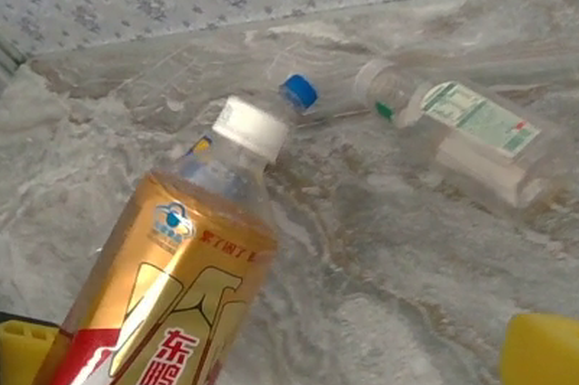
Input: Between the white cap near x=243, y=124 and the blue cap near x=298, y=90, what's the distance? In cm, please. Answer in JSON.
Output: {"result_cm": 25.2}
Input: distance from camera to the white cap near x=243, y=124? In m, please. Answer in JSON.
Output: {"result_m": 0.238}
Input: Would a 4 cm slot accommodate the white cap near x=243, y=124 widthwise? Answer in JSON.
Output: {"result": true}
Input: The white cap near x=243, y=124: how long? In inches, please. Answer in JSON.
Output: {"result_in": 1.2}
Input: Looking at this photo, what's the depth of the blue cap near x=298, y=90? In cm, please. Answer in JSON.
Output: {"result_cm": 48.1}
